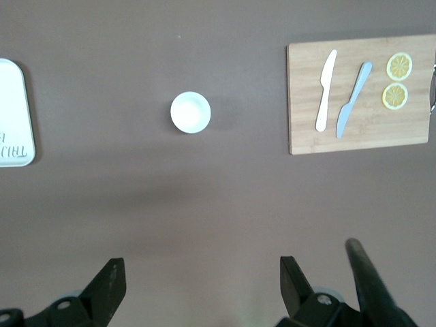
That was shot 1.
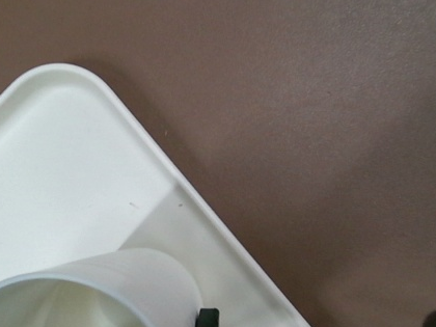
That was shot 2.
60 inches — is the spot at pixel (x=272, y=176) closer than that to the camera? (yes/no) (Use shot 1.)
yes
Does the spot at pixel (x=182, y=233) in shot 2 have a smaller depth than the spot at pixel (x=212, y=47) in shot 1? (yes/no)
yes
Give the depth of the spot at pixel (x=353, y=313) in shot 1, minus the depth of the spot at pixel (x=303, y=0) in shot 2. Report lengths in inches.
-3.2 inches
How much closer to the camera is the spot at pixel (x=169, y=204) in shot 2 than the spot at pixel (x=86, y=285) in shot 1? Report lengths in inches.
17.8 inches
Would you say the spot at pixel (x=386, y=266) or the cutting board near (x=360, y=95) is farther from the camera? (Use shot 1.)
the spot at pixel (x=386, y=266)
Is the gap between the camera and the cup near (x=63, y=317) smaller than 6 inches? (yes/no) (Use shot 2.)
no
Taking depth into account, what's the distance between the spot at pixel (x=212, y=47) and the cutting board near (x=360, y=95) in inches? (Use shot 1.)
about 13.4 inches
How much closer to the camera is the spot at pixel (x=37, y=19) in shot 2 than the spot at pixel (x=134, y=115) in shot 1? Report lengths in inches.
14.6 inches
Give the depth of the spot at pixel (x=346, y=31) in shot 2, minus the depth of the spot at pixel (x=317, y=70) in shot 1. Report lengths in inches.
-15.0 inches
